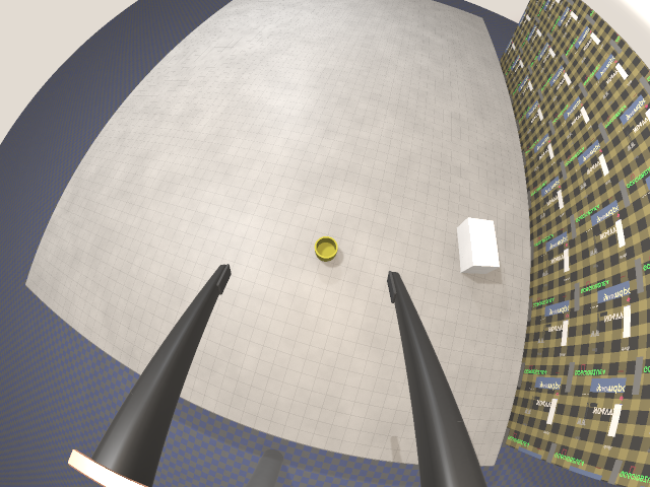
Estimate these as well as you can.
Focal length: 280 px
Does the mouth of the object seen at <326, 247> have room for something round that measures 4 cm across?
nope
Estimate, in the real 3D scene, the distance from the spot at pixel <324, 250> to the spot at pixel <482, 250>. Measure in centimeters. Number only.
23
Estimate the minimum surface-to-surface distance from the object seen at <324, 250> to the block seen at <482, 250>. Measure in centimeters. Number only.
19
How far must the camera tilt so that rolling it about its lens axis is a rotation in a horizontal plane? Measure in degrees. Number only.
20
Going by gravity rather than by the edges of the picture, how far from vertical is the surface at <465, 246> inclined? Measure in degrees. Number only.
0
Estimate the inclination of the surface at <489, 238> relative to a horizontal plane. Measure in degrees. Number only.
0
